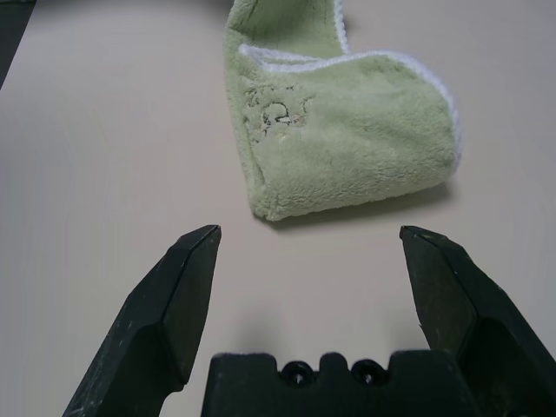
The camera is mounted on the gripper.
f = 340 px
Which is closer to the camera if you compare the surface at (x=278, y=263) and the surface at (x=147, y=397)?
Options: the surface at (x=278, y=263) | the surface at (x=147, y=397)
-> the surface at (x=147, y=397)
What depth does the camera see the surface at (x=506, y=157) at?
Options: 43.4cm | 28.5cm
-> 28.5cm
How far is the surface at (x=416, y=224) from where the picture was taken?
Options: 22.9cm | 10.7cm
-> 22.9cm
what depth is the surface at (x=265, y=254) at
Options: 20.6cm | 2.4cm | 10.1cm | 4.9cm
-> 20.6cm
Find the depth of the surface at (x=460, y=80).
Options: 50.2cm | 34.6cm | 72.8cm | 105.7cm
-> 34.6cm
